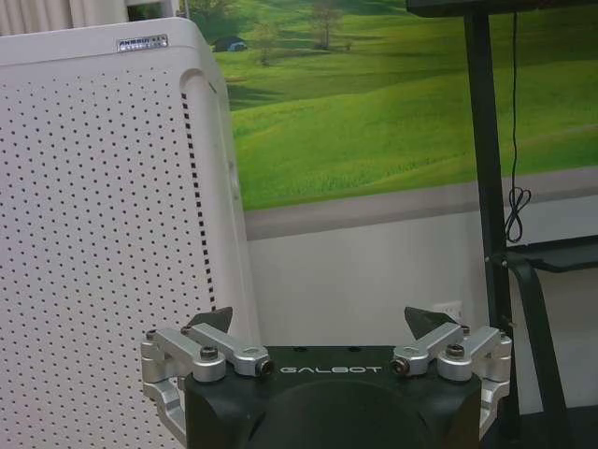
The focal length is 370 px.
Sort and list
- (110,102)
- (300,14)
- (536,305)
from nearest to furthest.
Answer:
(110,102) < (536,305) < (300,14)

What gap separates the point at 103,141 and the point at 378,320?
850mm

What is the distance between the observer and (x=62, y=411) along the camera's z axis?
536 mm

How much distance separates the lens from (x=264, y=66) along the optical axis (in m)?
1.011

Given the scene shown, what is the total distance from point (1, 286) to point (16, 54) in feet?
1.063

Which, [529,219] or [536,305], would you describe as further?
[529,219]

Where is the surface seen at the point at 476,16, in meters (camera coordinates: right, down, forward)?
(0.419, -0.499, 0.861)

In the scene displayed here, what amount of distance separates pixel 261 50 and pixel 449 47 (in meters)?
0.522

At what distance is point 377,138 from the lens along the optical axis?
1028 millimetres

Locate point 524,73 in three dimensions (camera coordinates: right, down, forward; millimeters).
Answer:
(629, -430, 1016)

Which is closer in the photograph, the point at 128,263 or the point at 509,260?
the point at 128,263

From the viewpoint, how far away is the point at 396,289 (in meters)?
1.063

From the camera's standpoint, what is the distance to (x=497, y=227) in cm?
90.8

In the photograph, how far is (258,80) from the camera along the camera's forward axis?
101.3cm

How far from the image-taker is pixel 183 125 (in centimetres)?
51.2

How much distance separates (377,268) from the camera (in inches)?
41.63

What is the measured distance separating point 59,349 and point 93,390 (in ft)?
0.257

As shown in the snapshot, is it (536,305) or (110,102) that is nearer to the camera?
(110,102)

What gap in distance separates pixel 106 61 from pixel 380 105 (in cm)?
72.4

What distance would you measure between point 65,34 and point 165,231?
0.300 m

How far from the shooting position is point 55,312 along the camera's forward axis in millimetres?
526

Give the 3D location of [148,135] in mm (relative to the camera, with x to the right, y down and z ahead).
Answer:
(-212, -129, 510)

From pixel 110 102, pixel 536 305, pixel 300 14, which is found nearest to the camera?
pixel 110 102
